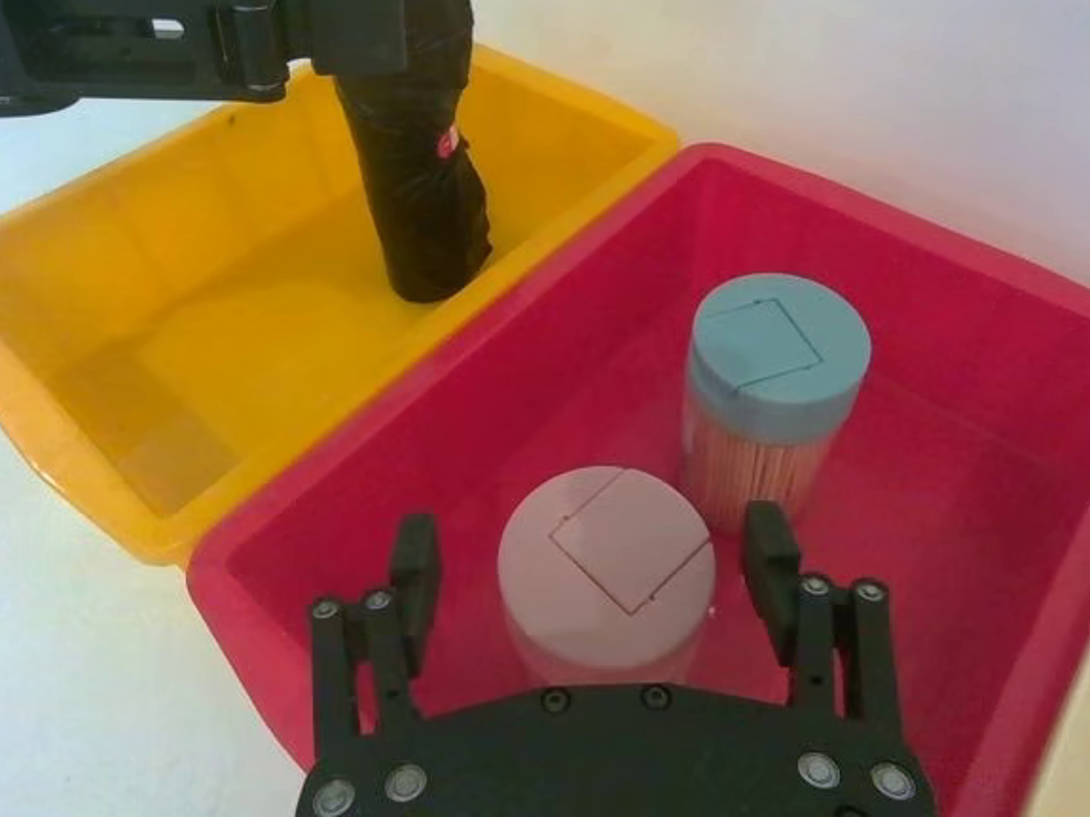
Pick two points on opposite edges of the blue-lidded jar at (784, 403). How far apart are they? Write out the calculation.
Physical size ≈ 4.7 cm
Edge pixels: (689, 399), (851, 407)
Size in the image = √((851 - 689)² + (407 - 399)²) = 162 px
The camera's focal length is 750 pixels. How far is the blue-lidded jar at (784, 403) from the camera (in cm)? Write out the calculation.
Distance = focal length · physical size / size in the image = 750 · 4.7 / 162 = 21.8 cm
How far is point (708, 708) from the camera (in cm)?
10.6
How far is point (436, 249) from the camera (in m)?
0.321
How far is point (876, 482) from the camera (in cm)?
28.3
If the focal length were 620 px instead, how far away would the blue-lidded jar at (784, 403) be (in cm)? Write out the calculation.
Distance = focal length · physical size / size in the image = 620 · 4.7 / 162 = 18.0 cm
